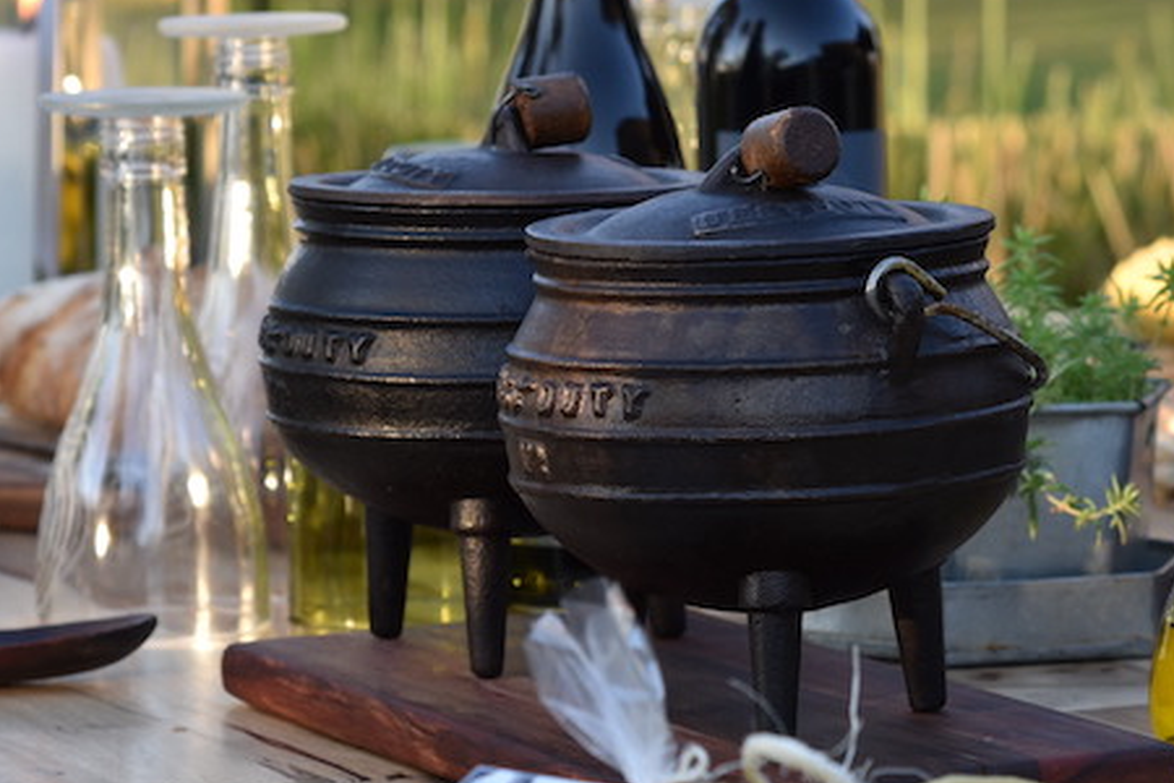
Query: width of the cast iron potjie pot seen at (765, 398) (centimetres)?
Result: 17.2
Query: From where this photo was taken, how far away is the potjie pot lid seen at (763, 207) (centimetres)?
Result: 169.3
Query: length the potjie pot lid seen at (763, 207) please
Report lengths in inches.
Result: 5.8
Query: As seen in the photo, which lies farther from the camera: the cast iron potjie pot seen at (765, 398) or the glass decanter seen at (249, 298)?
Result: glass decanter
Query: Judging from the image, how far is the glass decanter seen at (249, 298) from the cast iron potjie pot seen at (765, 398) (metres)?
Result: 0.477
